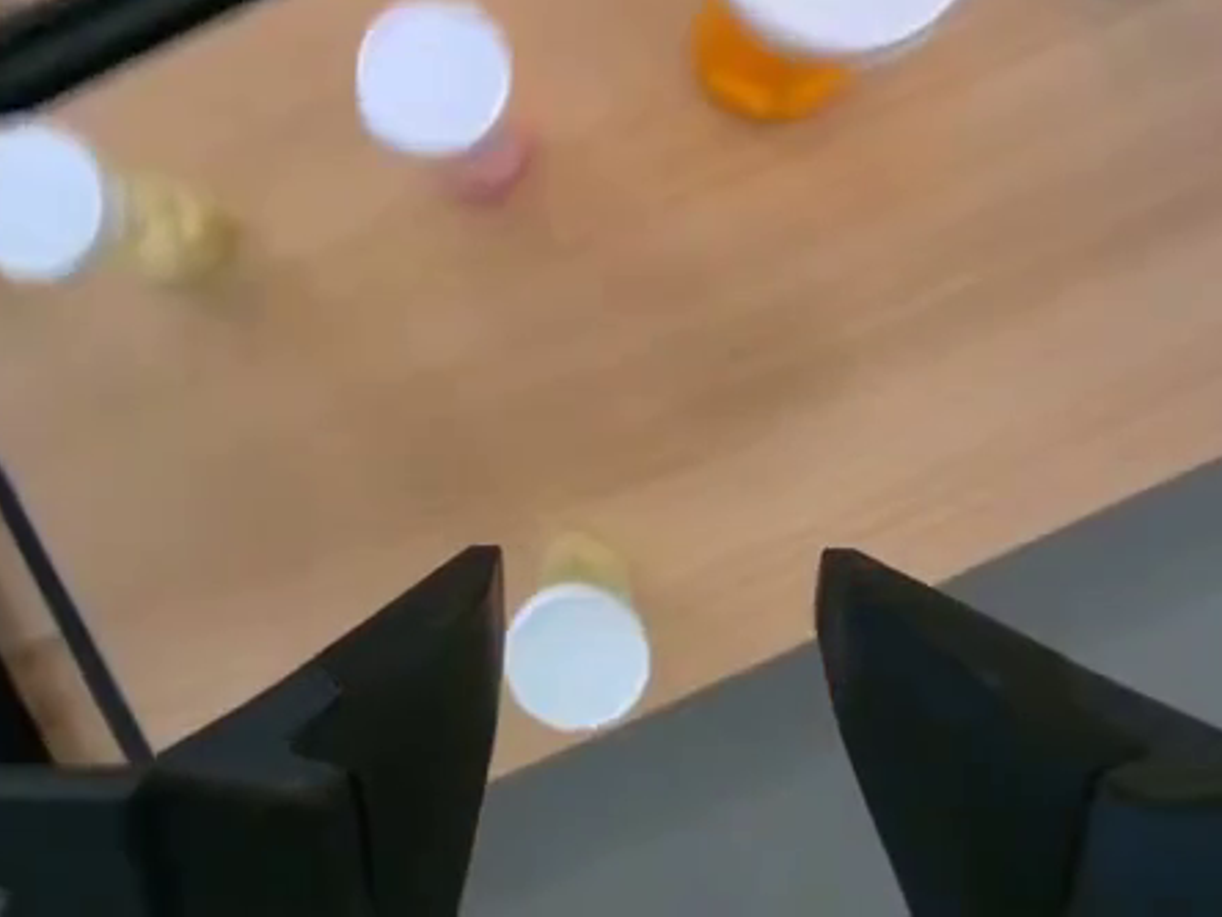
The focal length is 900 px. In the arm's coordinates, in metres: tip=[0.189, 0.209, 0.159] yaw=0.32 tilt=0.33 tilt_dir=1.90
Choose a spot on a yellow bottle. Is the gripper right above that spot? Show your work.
Yellow bottle: at (576, 648)
Spot straight below the gripper: (628, 498)
Offset right in the image: about -0.012 m
Offset up in the image: about -0.021 m
Image right, in the arm's axes = (cos(yaw), sin(yaw)) = (cos(0.32), sin(0.32)) = (0.949, 0.315)
Image up, in the arm's axes = (-sin(yaw), cos(yaw)) = (-0.315, 0.949)
Move = offset right * image right + offset up * image up = -0.012 * (0.949, 0.315) + (-0.021) * (-0.315, 0.949) = (-0.005, -0.024) m
Goal = tip + move = (0.189, 0.209) + (-0.005, -0.024) = (0.184, 0.185) m
Length of the move = sqrt((-0.005)^2 + (-0.024)^2) = 0.025 m
Lined up (within 0.02 m)? 0.025 >= 0.02, so no
